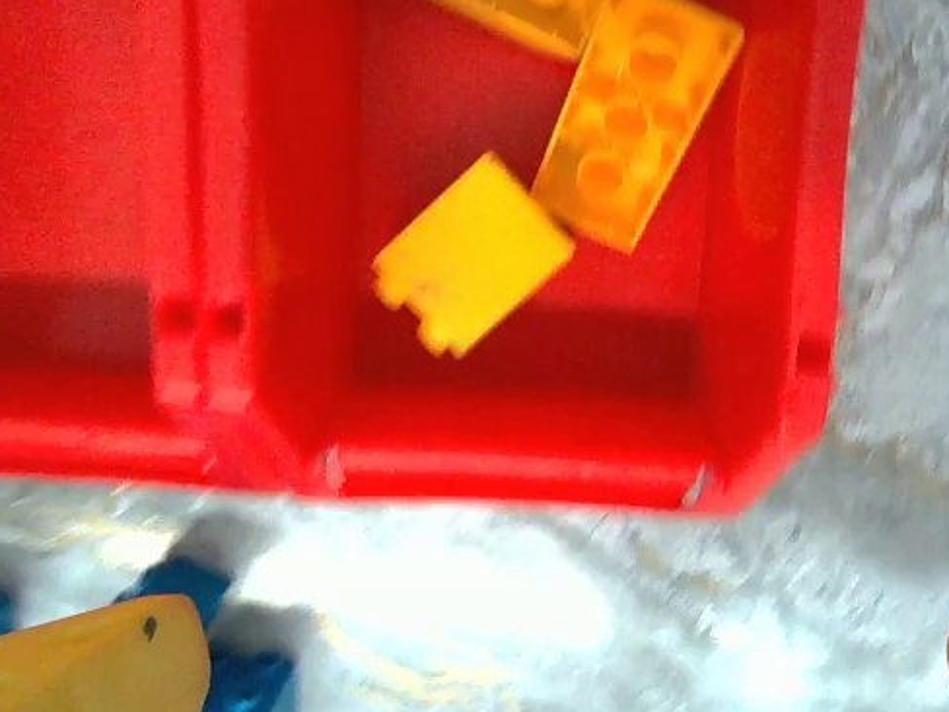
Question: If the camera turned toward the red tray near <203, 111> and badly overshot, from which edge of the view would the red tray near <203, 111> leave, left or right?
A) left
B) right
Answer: B

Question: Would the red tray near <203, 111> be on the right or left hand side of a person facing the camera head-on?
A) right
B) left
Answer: A

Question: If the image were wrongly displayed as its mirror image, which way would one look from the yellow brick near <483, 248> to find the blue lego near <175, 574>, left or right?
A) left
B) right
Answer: B

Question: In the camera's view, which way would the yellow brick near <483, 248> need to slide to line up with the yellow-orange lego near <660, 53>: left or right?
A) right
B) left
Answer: A

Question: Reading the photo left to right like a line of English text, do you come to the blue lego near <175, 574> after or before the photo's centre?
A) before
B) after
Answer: A

